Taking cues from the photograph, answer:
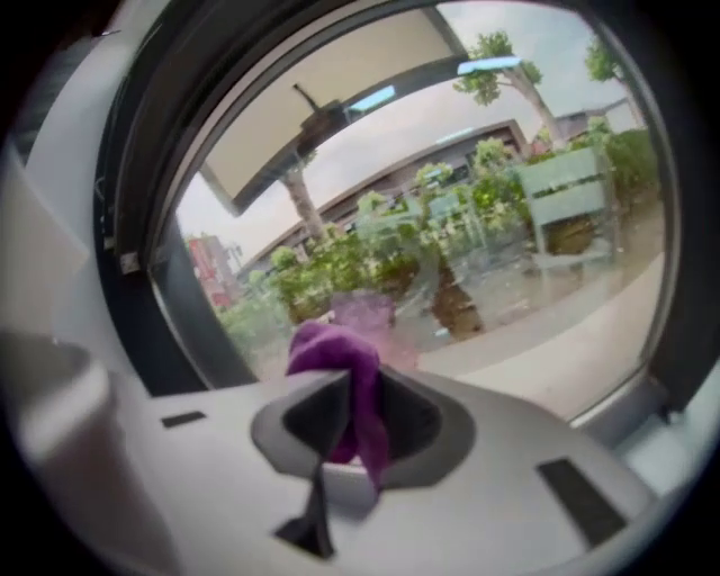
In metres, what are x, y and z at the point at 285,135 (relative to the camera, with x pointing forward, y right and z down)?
(0.318, -0.191, -0.366)

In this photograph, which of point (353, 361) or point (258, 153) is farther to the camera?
point (258, 153)

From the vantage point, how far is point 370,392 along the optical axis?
102 millimetres

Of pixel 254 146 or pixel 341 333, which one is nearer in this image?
pixel 341 333

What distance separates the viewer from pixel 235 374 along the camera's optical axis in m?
0.396

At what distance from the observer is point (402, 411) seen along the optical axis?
0.080m

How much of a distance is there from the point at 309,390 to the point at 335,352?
0.118 feet

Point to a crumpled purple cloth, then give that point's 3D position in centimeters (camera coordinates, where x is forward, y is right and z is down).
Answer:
[332, 352], at (10.6, -2.0, 4.5)

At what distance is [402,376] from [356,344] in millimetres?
35

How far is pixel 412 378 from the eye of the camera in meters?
0.085

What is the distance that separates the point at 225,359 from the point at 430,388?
0.564 m

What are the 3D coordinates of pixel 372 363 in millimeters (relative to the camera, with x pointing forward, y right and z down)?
(104, 7, 52)

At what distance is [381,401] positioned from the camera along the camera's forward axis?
0.330 feet

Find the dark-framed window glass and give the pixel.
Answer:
(506, 237)

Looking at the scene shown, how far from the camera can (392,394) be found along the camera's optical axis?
91mm

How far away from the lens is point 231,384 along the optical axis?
1.230 feet

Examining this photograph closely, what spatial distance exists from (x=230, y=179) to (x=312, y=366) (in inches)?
23.02

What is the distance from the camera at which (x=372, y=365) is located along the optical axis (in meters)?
0.104
